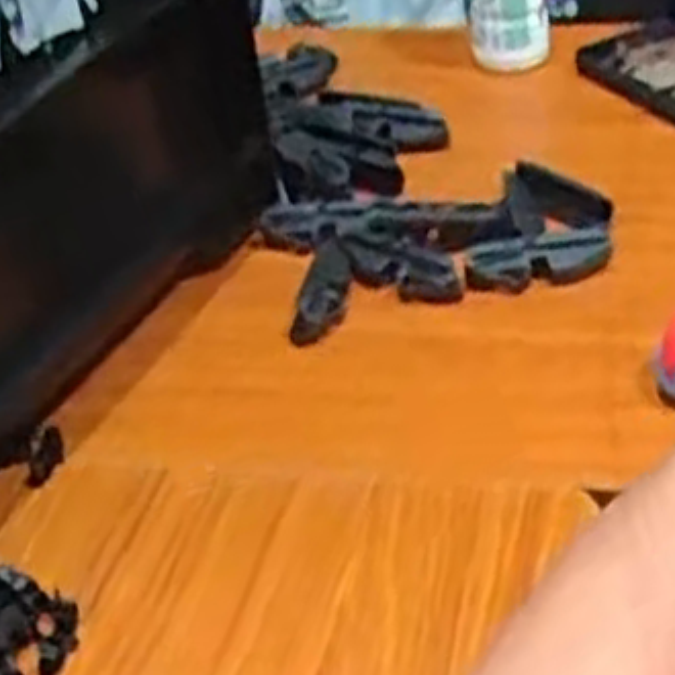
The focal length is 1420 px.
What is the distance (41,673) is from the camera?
51.6 cm

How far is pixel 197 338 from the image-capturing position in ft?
2.313

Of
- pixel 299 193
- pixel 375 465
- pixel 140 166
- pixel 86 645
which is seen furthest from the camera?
pixel 299 193

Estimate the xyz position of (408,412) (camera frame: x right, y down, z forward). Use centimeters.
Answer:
(3.1, 3.3, 62.9)

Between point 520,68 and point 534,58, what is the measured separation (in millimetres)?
12

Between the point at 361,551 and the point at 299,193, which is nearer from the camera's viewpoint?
the point at 361,551

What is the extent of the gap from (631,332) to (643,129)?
0.215 m

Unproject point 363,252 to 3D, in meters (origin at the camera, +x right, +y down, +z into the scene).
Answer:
(0.014, -0.043, 0.739)

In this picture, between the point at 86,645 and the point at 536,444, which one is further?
the point at 536,444

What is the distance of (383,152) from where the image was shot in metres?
0.843

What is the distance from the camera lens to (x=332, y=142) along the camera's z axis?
0.838 m

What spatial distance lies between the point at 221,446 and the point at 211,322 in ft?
0.343

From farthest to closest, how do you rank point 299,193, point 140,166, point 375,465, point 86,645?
point 299,193, point 140,166, point 375,465, point 86,645

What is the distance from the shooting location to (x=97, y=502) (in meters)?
0.596

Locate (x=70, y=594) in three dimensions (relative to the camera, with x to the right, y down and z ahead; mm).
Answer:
(-102, 99, 549)

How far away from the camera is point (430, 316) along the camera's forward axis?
0.700m

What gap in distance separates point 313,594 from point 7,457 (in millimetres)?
173

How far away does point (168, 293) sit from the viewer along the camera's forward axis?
0.739 metres

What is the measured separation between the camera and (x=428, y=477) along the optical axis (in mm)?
584

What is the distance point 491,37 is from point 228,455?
1.457ft

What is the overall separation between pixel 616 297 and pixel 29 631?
0.328 m

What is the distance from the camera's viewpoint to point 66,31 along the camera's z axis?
2.046 ft

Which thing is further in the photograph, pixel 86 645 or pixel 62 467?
pixel 62 467
